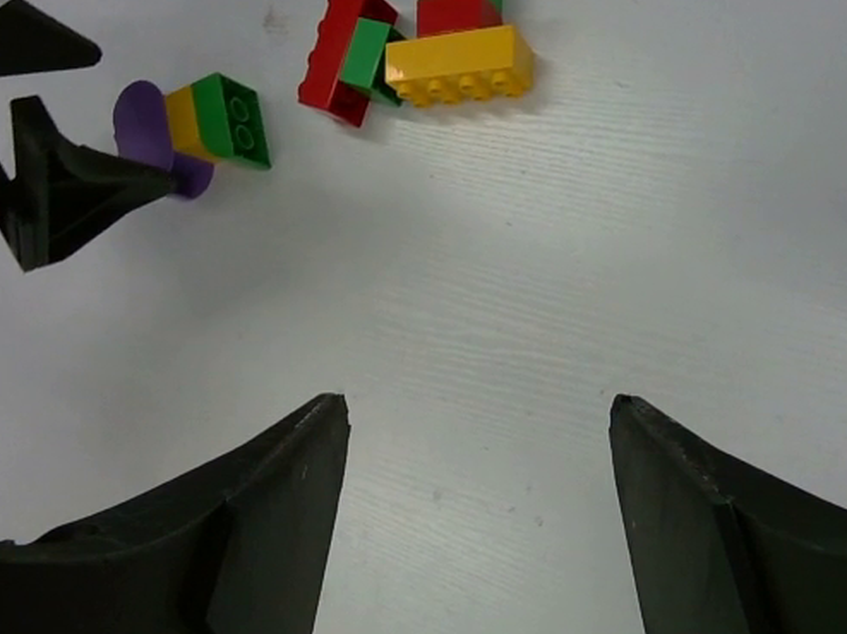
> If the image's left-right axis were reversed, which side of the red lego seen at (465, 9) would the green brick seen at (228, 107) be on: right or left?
right
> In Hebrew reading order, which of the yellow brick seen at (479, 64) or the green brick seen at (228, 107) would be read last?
the green brick
